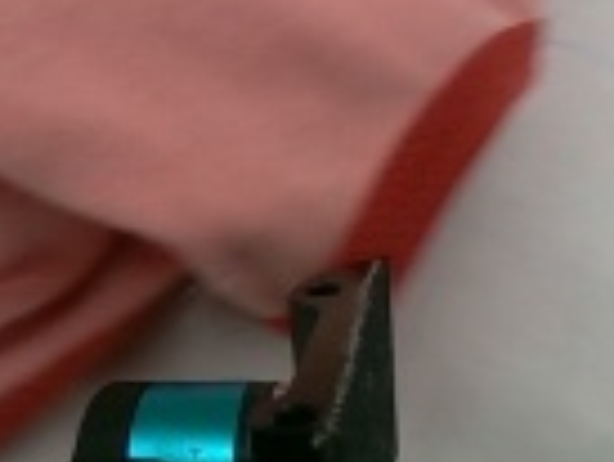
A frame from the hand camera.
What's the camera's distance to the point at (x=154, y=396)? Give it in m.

0.088

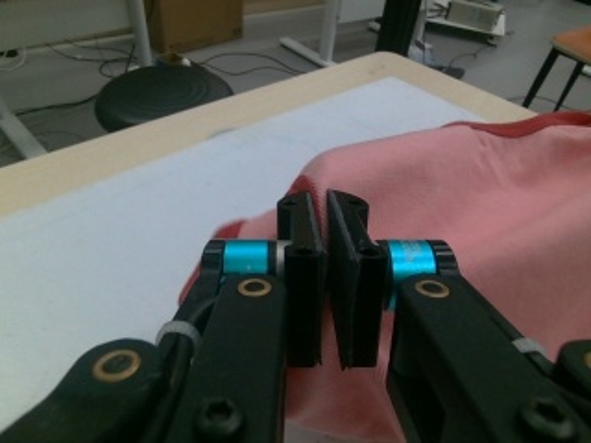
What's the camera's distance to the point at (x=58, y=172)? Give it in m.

0.319

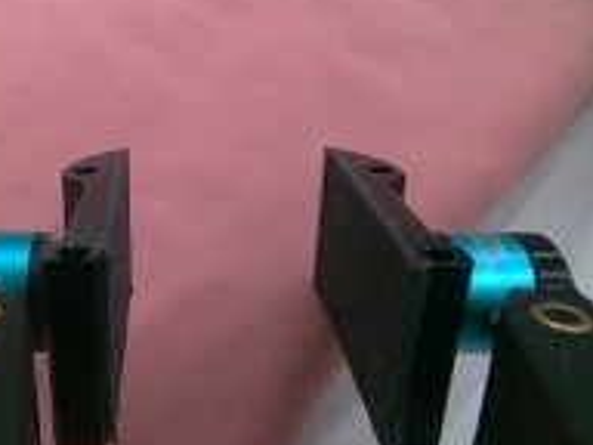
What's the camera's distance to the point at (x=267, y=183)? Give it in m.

0.138

